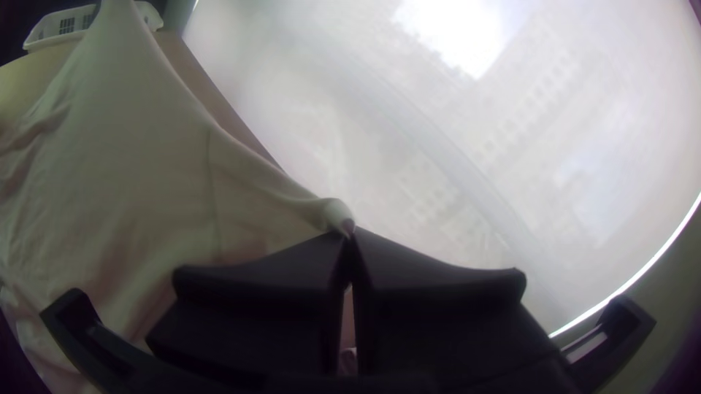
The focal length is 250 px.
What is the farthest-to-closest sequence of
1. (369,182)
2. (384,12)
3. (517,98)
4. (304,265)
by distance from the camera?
(369,182) > (384,12) > (517,98) > (304,265)

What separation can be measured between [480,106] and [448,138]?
0.341 ft

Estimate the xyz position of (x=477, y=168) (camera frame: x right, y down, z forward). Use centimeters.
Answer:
(28.1, 0.4, 50.8)

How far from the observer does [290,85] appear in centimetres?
70.3

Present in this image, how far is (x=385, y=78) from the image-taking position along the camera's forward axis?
1.862 ft

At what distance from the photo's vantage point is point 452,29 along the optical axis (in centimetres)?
45.8

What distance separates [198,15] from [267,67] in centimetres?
60.8

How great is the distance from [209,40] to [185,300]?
1.14m

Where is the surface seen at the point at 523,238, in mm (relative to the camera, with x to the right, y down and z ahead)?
(406, 168, 474)

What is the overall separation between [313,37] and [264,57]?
0.20 meters

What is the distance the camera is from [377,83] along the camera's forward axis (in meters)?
0.58

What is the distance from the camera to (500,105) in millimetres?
451

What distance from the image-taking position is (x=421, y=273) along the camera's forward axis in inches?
1.82

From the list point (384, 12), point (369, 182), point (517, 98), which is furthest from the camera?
point (369, 182)

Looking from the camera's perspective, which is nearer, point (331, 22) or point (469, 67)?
point (469, 67)

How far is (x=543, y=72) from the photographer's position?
1.242ft

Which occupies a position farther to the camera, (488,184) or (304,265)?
(488,184)

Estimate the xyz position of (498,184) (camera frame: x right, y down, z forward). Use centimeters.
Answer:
(32.7, 3.8, 49.0)

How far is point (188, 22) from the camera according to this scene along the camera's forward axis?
90.0cm

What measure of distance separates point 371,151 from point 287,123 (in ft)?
0.93

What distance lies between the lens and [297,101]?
70.6 centimetres

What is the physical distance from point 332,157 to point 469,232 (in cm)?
40.9

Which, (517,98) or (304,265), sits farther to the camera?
(517,98)
